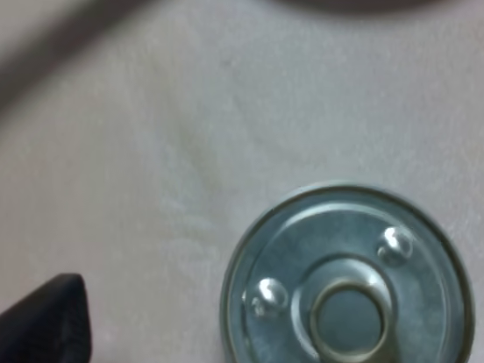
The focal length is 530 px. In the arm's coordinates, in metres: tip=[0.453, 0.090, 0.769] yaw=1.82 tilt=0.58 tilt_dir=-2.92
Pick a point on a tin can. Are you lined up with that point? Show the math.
Tin can: pixel (347, 287)
Spot straight below the gripper: (287, 306)
Error right in the image ≈ 0.015 m
Error up in the image ≈ 0.006 m
Image right, in the arm's axes = (cos(yaw), sin(yaw)) = (cos(1.82), sin(1.82)) = (-0.247, 0.969)
Image up, in the arm's axes = (-sin(yaw), cos(yaw)) = (-0.969, -0.247)
Move = error right · image right + error up · image up = 0.015 · (-0.247, 0.969) + 0.006 · (-0.969, -0.247) = (-0.010, 0.013) m
Goal = tip + move = (0.453, 0.090) + (-0.010, 0.013) = (0.443, 0.103) m
Distance to move = √((-0.010)² + 0.013²) = 0.016 m
Lined up (within 0.02 m)? 0.016 < 0.02, so yes
